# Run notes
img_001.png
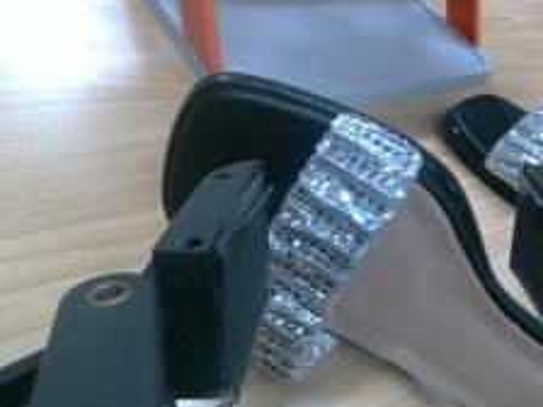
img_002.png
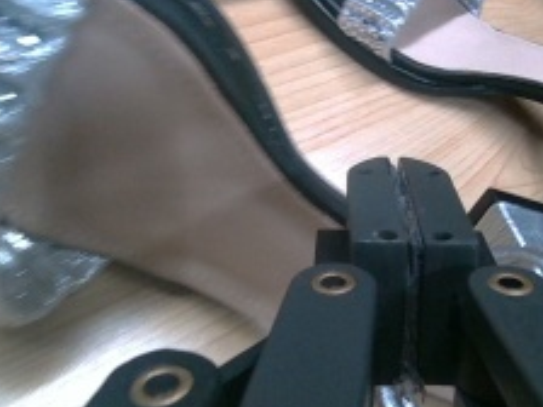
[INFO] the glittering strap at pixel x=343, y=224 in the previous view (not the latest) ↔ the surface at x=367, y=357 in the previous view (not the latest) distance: 8.9cm
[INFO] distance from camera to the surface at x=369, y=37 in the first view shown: 38.7cm
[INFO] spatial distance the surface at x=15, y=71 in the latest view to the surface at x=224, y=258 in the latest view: 7.1cm
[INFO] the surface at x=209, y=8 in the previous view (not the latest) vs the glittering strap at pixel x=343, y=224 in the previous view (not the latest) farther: the surface at x=209, y=8 in the previous view (not the latest)
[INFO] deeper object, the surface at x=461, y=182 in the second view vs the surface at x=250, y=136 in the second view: the surface at x=461, y=182 in the second view
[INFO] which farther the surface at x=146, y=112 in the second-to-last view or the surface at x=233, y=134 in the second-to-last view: the surface at x=146, y=112 in the second-to-last view
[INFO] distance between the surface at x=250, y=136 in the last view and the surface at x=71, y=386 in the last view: 8.3cm
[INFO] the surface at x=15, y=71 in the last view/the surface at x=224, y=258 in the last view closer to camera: the surface at x=15, y=71 in the last view
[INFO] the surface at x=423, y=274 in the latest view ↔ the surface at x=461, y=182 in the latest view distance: 16.6cm
